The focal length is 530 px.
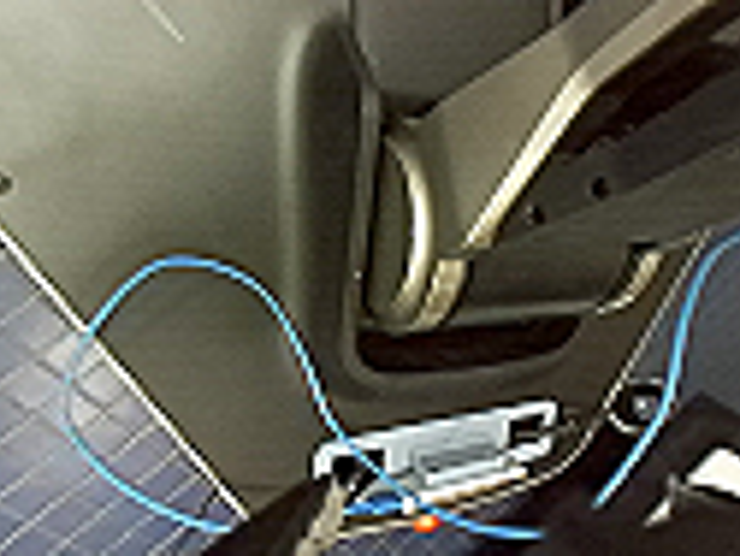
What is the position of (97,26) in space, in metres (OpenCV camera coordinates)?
(-0.135, -0.125, 0.274)

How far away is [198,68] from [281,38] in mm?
50

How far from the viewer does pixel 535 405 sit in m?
0.44

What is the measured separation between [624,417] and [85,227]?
99.9 cm

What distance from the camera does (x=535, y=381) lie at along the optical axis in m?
0.43

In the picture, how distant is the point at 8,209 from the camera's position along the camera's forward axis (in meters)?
0.27

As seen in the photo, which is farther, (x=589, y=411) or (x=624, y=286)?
(x=589, y=411)

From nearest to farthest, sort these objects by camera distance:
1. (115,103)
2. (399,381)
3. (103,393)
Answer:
(115,103)
(399,381)
(103,393)

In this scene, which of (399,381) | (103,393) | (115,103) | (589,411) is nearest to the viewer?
(115,103)

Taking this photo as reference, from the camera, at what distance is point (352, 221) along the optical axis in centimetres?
31.2

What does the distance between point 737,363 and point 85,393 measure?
1.33m

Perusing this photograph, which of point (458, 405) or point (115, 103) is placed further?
point (458, 405)

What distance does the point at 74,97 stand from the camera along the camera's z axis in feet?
0.91

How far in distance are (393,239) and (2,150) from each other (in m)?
0.20

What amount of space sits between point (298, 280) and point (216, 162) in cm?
8.5

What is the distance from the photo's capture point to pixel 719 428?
850mm

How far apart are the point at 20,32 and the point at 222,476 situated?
269 mm

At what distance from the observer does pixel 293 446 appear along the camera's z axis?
36.5 centimetres

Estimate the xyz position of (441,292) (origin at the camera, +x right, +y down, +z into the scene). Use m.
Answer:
(0.037, 0.008, 0.275)

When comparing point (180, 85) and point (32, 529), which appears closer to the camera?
point (180, 85)

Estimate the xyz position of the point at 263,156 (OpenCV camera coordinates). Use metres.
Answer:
(-0.062, -0.072, 0.320)

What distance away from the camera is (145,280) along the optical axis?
30.4cm

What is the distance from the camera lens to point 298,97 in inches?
12.55
